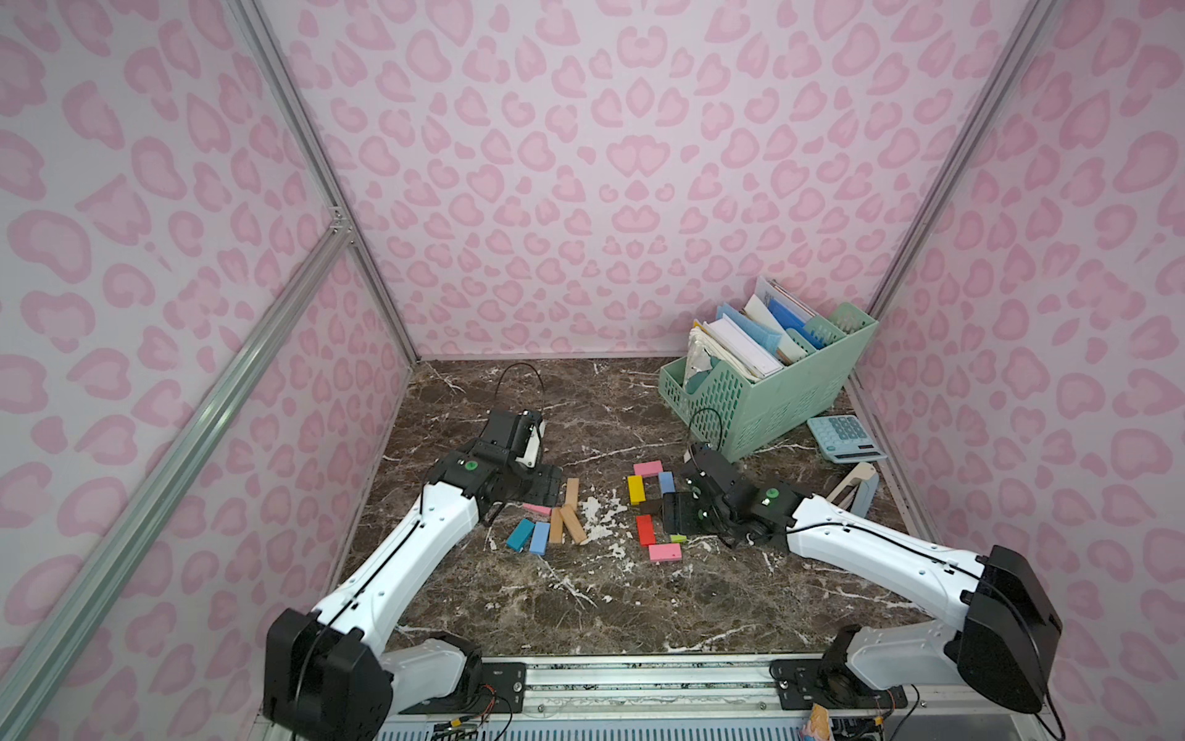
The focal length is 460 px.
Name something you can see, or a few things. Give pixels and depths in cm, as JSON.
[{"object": "red block", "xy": [645, 525], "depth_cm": 92.4}, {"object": "yellow block", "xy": [637, 495], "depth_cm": 96.6}, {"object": "white papers stack", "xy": [711, 339], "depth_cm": 89.7}, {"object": "green plastic file basket", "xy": [743, 417], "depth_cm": 87.6}, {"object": "upright wooden block", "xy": [573, 482], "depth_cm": 98.6}, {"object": "blue folder", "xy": [787, 317], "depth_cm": 99.8}]
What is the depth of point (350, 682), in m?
0.381
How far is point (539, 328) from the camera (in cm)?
121.1
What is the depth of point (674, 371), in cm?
109.2
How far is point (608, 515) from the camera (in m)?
0.949
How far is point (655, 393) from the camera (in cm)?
115.6
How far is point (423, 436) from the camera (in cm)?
108.6
